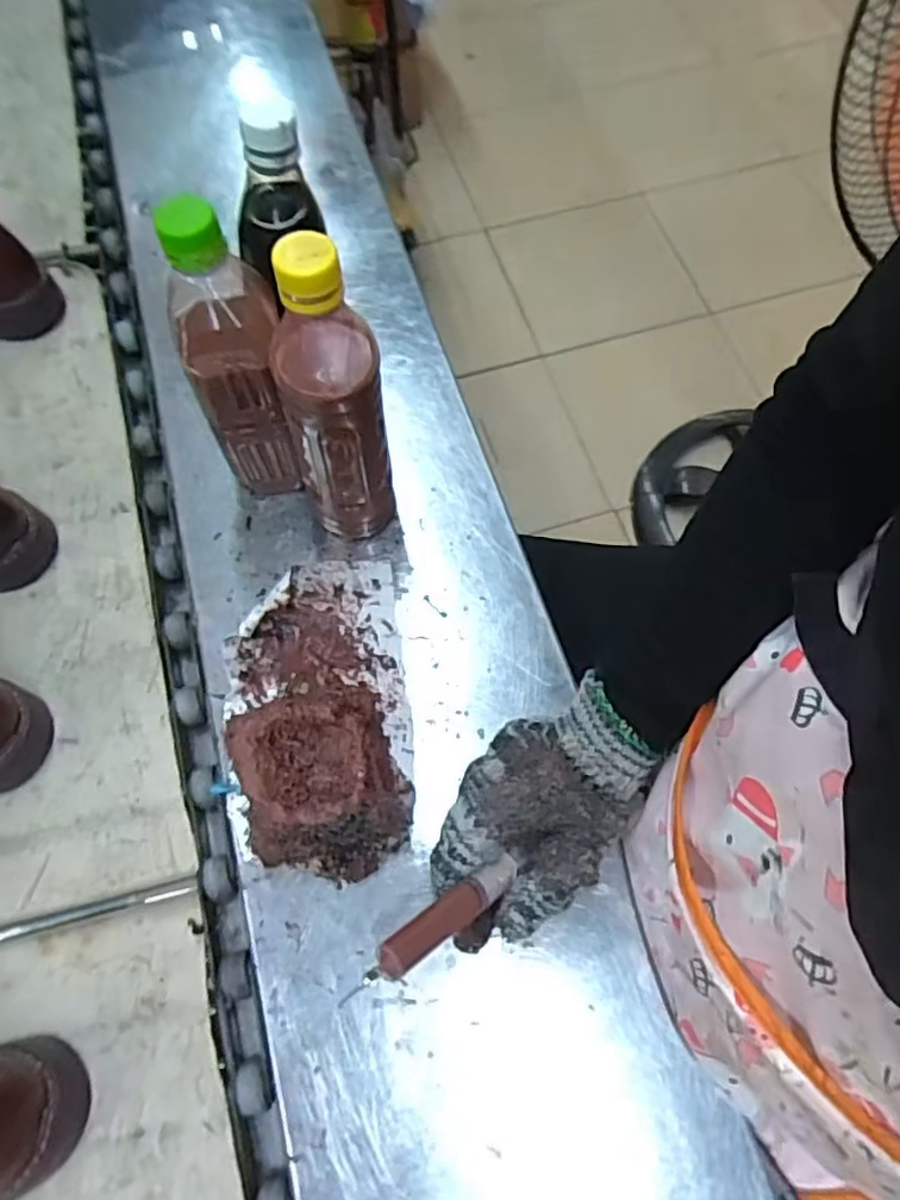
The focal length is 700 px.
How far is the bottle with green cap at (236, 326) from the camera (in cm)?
43.4
